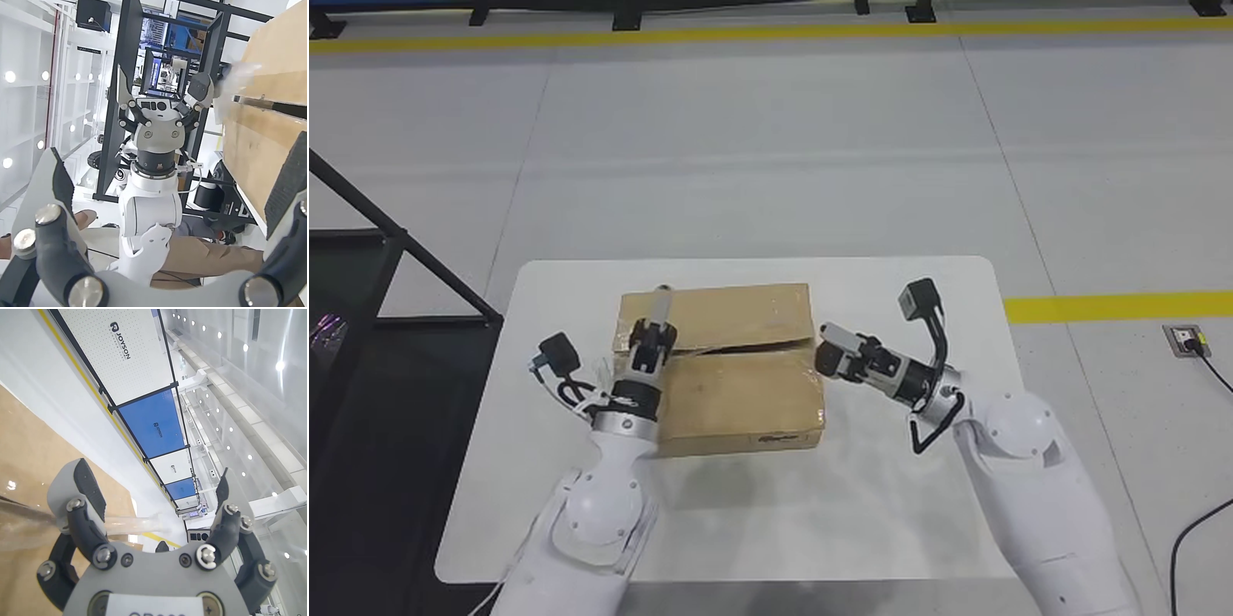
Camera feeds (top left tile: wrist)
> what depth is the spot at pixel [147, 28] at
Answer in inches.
125.5
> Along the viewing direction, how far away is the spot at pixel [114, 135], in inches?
36.4
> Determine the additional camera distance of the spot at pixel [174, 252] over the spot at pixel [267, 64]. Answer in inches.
26.8
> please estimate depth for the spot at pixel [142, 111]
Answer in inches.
12.8
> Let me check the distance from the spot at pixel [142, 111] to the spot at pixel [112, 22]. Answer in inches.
182.2
